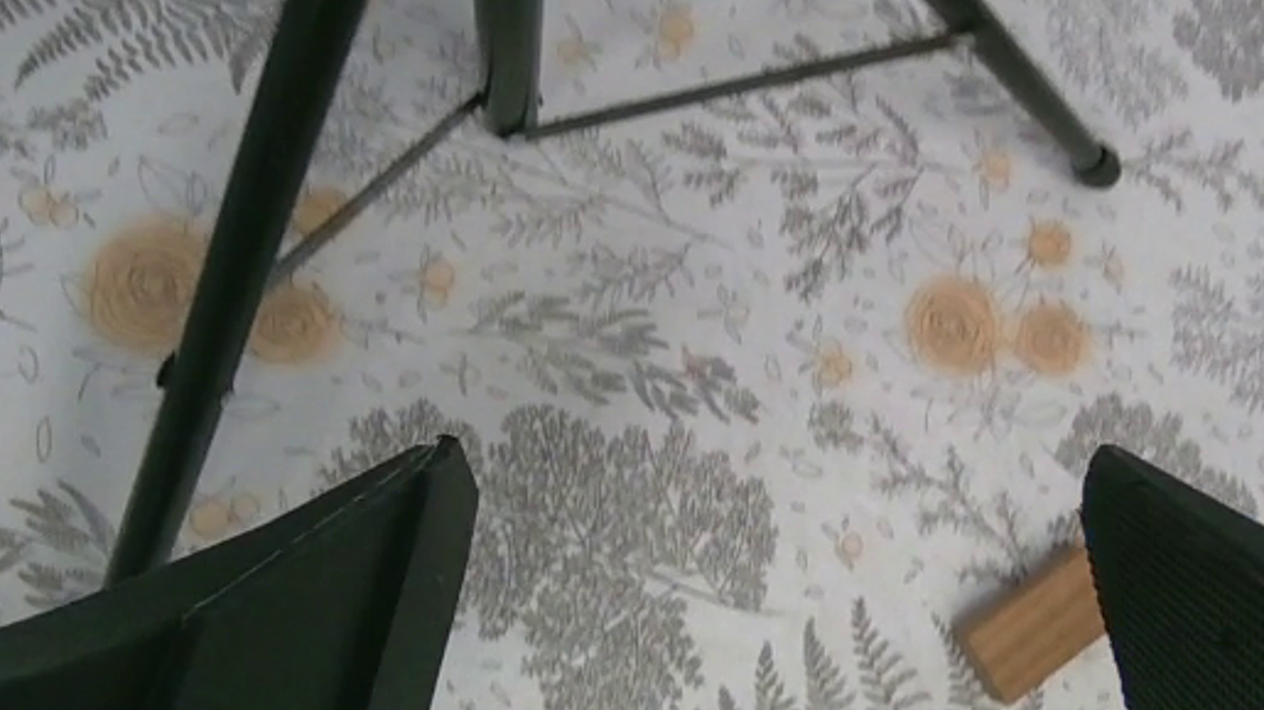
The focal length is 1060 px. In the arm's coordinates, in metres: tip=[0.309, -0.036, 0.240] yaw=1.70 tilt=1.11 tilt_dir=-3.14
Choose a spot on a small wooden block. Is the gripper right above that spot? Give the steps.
Small wooden block: at (1032, 620)
Going straight down, the gripper lands at: (610, 518)
Error right in the image ≈ 0.150 m
Error up in the image ≈ -0.034 m
Image right, in the arm's axes = (cos(yaw), sin(yaw)) = (cos(1.70), sin(1.70)) = (-0.129, 0.992)
Image up, in the arm's axes = (-sin(yaw), cos(yaw)) = (-0.992, -0.129)
Move = error right · image right + error up · image up = 0.150 · (-0.129, 0.992) + (-0.034) · (-0.992, -0.129) = (0.014, 0.153) m
Goal = tip + move = (0.309, -0.036) + (0.014, 0.153) = (0.323, 0.117) m
Length of the move = √(0.014² + 0.153²) = 0.154 m
Lined up (within 0.02 m)? 0.154 ≥ 0.02, so no
